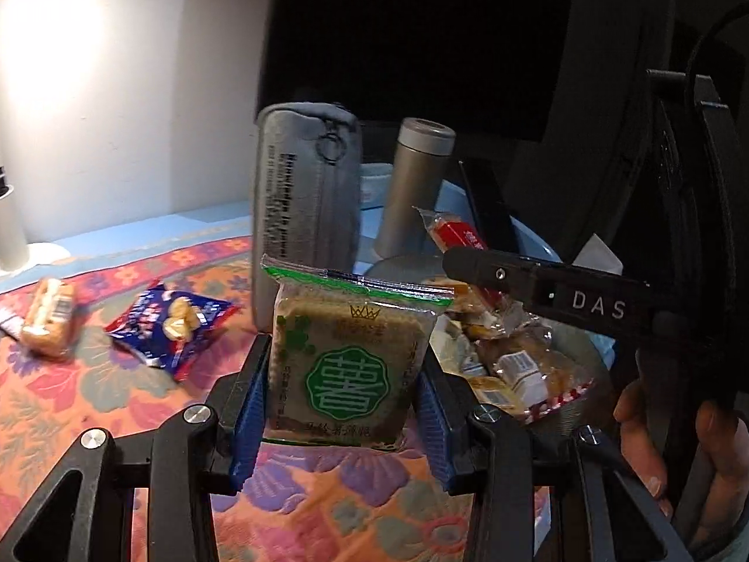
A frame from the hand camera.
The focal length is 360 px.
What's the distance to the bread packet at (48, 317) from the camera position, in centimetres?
approx. 25.4 centimetres

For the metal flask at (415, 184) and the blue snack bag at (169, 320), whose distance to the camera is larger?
the metal flask

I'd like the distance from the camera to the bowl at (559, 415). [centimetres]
approx. 25.4 centimetres

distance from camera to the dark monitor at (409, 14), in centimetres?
approx. 46.5 centimetres

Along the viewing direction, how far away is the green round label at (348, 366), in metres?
approx. 0.094 metres

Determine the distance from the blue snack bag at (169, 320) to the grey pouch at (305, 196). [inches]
approx. 6.1 inches

